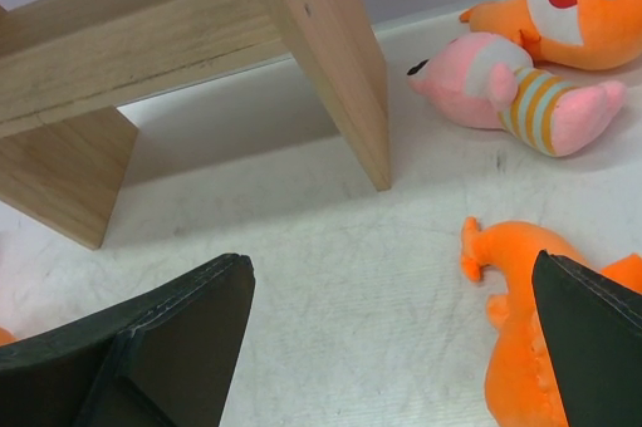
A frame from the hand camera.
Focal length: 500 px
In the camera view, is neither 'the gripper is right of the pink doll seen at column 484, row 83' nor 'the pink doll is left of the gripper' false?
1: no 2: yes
1
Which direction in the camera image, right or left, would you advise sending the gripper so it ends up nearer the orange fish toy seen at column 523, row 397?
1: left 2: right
2
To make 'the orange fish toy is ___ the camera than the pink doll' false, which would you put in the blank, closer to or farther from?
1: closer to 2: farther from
2
